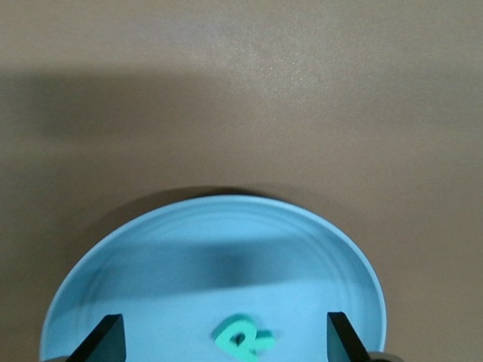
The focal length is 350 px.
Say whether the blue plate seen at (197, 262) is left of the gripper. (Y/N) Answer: Y.
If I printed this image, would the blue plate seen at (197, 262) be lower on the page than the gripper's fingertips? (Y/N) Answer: N.
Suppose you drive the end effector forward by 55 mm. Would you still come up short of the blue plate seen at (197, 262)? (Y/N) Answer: N.
